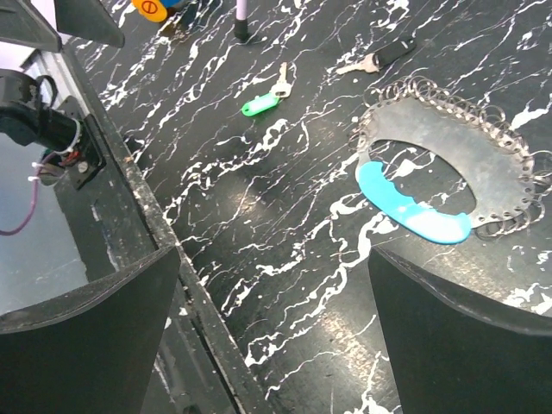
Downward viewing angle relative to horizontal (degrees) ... 61
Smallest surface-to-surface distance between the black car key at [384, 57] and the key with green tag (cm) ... 12
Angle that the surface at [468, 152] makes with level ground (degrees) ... 1
